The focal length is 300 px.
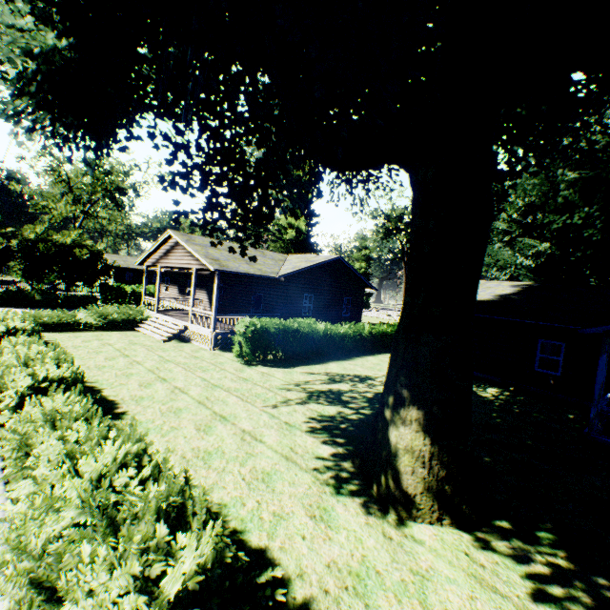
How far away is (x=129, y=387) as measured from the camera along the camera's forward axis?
34.1 feet

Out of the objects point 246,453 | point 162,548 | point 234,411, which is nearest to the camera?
point 162,548

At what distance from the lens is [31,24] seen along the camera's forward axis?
4.54m

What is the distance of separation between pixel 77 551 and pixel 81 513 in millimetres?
441

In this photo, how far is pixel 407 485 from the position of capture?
556 cm

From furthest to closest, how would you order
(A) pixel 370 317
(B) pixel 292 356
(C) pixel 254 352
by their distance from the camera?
(A) pixel 370 317 → (B) pixel 292 356 → (C) pixel 254 352

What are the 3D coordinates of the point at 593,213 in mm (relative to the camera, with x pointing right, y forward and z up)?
(18655, 19734, 5951)

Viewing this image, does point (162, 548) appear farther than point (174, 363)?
No

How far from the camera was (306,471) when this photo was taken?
21.9 feet

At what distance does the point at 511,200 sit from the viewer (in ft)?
86.4

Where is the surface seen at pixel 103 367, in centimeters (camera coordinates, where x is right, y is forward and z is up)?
(-807, 1221, -250)

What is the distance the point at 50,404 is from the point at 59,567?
4.57m

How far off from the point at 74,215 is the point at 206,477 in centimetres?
4991

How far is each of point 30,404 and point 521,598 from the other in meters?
9.42

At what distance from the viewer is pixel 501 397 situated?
540 inches

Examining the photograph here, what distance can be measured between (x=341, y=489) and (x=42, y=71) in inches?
376

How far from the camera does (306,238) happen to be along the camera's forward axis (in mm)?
37500

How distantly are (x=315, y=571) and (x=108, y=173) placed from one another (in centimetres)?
4593

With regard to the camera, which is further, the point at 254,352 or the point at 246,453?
the point at 254,352

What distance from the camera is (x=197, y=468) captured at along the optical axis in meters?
6.39

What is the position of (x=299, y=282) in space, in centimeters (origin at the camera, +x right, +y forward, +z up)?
(-37, 2136, 157)

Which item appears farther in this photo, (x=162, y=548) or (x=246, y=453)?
(x=246, y=453)

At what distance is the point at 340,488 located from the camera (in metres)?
6.23
